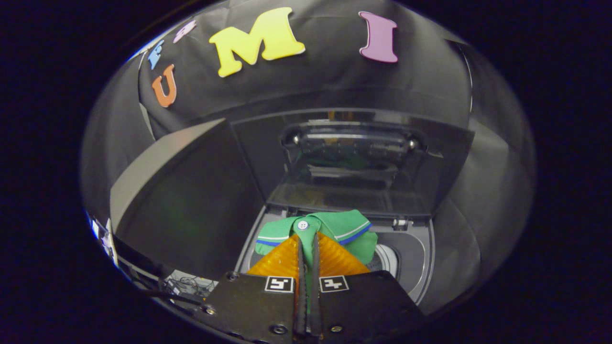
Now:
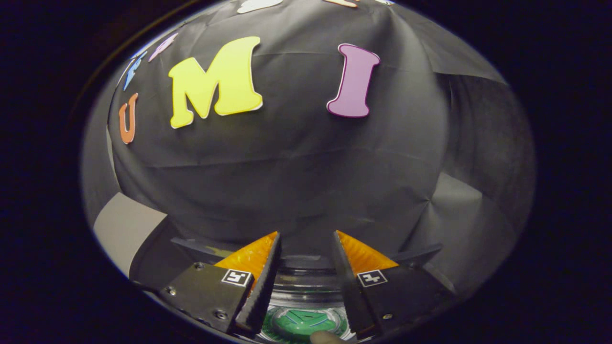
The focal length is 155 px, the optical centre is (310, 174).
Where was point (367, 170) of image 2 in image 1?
[402, 107]
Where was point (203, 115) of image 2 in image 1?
[252, 62]
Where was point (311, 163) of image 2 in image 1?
[351, 96]
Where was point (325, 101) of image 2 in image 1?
[358, 48]
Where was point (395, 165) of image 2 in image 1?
[425, 105]
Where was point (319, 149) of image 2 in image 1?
[357, 85]
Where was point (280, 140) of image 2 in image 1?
[323, 77]
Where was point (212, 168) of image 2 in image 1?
[259, 105]
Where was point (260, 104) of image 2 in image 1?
[303, 49]
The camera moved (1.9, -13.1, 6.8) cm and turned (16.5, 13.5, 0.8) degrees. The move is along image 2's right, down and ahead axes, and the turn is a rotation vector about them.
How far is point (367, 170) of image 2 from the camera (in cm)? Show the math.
Same point in image 1: (402, 107)
Lens distortion: too large to triangulate
Depth ≈ 53.4 cm
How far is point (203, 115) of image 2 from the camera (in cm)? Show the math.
Same point in image 1: (252, 62)
Lens distortion: too large to triangulate
Depth ≈ 36.0 cm
